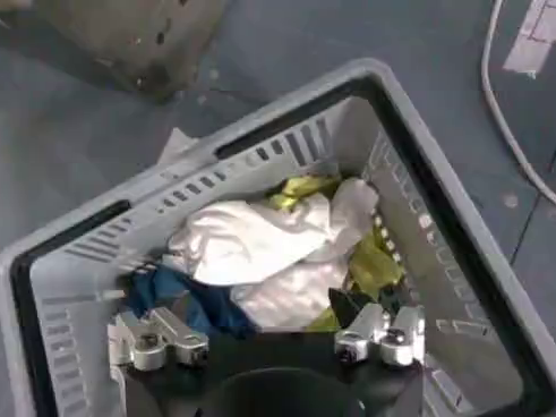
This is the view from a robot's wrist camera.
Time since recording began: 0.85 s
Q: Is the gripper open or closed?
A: The gripper is open.
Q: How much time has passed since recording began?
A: 0.85 s have passed since recording began.
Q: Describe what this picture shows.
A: A robot gripper is poised over a grey plastic basket with white, yellow-green and dark blue cloths in it, standing on a grey floor.
Q: Camera distance of the laundry basket at [224, 147] (millimetres)? Reply in plain English.
A: The distance from the camera to the laundry basket at [224, 147] is 334 millimetres.
Q: Between the point at [182, 61] and the point at [130, 243], which is at greater depth? Reply in plain English.
A: Between the point at [130, 243] and the point at [182, 61], the one that lies farther from the camera is the point at [182, 61].
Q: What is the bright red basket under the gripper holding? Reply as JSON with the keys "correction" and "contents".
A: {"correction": "The basket is grey, not bright red.", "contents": "crumpled cloths"}
